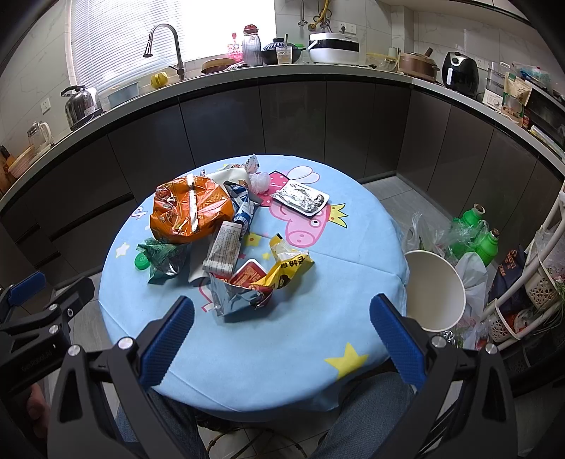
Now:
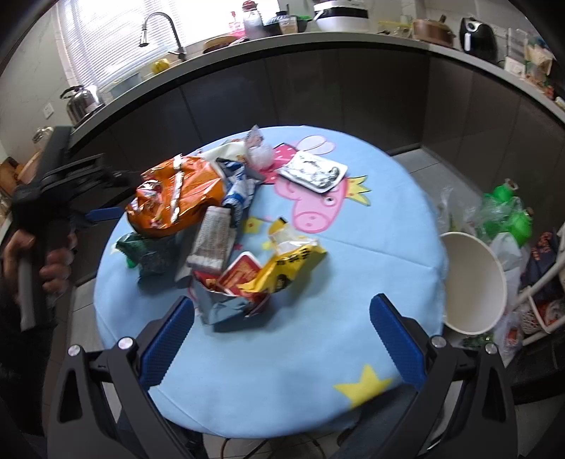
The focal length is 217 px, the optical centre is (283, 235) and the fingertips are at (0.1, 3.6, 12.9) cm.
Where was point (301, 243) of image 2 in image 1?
[294, 254]
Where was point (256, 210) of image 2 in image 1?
[255, 227]
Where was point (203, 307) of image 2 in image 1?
[220, 300]
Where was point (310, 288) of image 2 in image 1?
[301, 288]
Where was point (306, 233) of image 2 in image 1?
[297, 247]
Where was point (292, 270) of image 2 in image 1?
[292, 272]
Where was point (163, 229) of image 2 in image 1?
[184, 236]
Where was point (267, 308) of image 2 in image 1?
[269, 302]
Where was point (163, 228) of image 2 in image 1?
[185, 236]
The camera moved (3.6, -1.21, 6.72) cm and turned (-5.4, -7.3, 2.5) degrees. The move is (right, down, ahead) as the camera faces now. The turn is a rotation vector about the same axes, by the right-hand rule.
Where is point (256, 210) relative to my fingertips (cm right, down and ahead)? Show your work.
In image 1: (255, 227)
Lens distortion: small
Corrected for the turn = (255, 227) rotated by (5.4, 7.3, -2.5) degrees = (282, 207)
Parallax in x = 282 - 256 = 26 px
Pixels from centre = 282 - 283 = -1 px
Depth = (focal length × move right - pixels from centre × move ahead) / parallax = (217 × 3.6 - (-1) × 6.72) / 26 = (781.2 - (-6.72)) / 26 = 787.92 / 26 = 30.3 cm
Right of the camera ≈ -3.9 cm
Down from the camera ≈ -3.4 cm
From the fingertips = (right, down, depth) - fingertips = (-3.9, -3.4, 30.3) - (0.1, 3.6, 12.9) = (-4.0, -7.0, 17.4) cm
Between the fingers? no
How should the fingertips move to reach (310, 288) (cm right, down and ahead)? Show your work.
In image 1: (301, 288)
Lens distortion: small
Corrected for the turn = (301, 288) rotated by (5.4, 7.3, -2.5) degrees = (331, 266)
Parallax in y = 266 - 288 = -22 px
Pixels from centre = 266 - 235 = 31 px
Depth = (focal length × move down - pixels from centre × move ahead) / parallax = (217 × (-1.21) - 31 × 6.72) / (-22) = (-262.57 - 208.32) / (-22) = -470.89 / (-22) = 21.4 cm
Right of the camera ≈ 2.7 cm
Down from the camera ≈ 5.4 cm
From the fingertips = (right, down, depth) - fingertips = (2.7, 5.4, 21.4) - (0.1, 3.6, 12.9) = (2.6, 1.8, 8.5) cm
Between the fingers? no
